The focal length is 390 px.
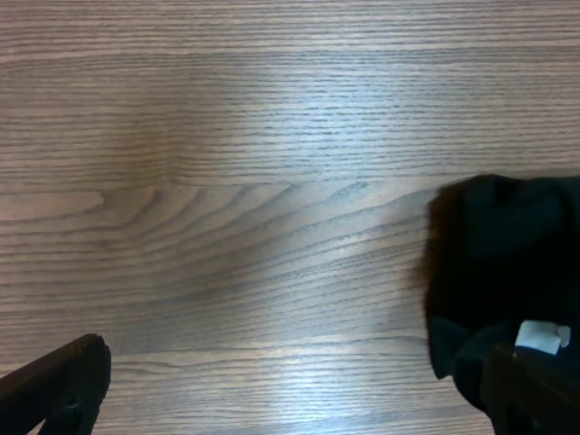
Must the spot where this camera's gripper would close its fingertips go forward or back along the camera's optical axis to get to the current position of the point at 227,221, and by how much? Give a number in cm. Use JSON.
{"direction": "forward", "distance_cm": 18.8}

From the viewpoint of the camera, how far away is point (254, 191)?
281 millimetres

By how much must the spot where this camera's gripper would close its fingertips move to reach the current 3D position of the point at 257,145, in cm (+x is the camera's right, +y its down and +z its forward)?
(-2.3, -8.4, 18.1)

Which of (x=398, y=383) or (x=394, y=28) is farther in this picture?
(x=398, y=383)

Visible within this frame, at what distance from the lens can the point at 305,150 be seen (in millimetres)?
279

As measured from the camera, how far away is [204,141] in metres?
0.273

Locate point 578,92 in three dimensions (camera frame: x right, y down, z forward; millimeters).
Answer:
(217, -94, 288)

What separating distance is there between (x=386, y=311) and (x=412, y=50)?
0.194m

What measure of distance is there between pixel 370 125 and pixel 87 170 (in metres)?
0.199

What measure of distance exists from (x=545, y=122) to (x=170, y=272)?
30.1 cm

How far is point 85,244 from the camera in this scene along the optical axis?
0.277 metres

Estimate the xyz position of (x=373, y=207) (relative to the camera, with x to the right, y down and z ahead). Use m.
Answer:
(0.062, -0.008, 0.290)

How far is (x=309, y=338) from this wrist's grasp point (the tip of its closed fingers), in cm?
21.8

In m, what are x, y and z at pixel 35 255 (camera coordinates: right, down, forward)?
(-0.177, 0.027, 0.276)

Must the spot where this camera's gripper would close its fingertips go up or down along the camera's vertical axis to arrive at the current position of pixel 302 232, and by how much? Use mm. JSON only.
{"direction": "up", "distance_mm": 23}

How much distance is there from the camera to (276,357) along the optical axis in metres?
0.304

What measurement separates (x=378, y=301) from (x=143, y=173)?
0.198 m

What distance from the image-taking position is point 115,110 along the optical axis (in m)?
0.264

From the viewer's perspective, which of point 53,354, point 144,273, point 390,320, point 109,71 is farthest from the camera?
point 390,320

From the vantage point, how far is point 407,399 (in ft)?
1.052

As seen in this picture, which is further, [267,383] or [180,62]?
[267,383]

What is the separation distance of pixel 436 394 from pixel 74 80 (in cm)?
36.1

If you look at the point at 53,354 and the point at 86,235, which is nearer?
the point at 53,354

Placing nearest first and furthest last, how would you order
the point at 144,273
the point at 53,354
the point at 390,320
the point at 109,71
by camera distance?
the point at 53,354
the point at 109,71
the point at 144,273
the point at 390,320

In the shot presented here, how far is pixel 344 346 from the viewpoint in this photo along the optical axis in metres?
0.308

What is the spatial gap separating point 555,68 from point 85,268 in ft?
1.221

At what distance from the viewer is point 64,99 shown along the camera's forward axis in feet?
0.855
